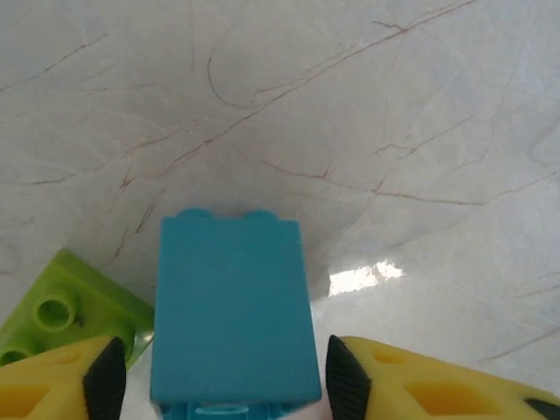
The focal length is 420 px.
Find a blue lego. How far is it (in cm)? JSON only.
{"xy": [234, 353], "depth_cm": 7.9}
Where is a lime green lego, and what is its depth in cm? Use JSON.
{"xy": [73, 305], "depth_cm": 9.7}
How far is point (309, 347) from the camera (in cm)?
8.1
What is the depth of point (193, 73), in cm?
9.8
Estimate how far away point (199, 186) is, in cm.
10.5
